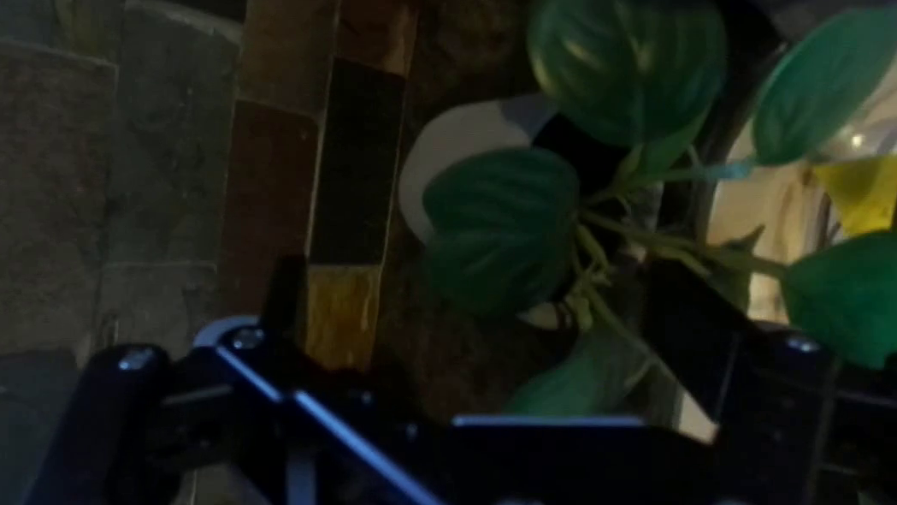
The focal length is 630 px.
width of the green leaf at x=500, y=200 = 1.5 inches
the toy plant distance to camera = 6.2 inches
